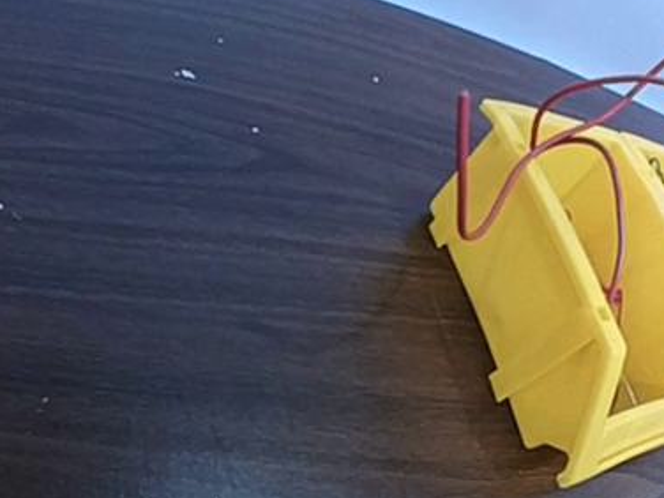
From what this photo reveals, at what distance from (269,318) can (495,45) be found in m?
0.414

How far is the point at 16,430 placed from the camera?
0.178 m

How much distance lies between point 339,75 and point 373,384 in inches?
8.84

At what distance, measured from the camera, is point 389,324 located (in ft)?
0.904

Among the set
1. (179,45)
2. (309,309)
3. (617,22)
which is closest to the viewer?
(309,309)

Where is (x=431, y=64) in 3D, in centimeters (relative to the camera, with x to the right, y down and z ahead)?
(8.0, -14.7, 45.6)

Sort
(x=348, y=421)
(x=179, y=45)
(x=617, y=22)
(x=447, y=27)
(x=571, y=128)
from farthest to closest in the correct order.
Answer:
(x=617, y=22), (x=447, y=27), (x=179, y=45), (x=571, y=128), (x=348, y=421)

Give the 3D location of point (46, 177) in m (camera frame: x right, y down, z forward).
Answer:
(-0.128, -0.033, 0.246)

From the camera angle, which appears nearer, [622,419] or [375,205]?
[622,419]

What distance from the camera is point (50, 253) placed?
225mm

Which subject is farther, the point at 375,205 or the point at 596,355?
the point at 375,205

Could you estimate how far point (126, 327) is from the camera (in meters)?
0.220

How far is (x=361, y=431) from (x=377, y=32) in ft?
1.085

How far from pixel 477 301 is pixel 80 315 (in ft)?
0.627

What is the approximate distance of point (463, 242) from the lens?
0.307 metres

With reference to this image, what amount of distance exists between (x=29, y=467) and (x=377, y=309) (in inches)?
6.61

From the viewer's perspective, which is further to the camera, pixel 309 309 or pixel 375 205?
pixel 375 205

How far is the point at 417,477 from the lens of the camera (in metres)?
0.231

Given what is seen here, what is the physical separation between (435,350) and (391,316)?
27 mm

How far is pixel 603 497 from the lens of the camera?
26.4 centimetres

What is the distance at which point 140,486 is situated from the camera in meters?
0.186

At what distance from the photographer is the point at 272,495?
20.3cm

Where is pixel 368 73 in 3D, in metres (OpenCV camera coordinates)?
(0.026, -0.124, 0.406)
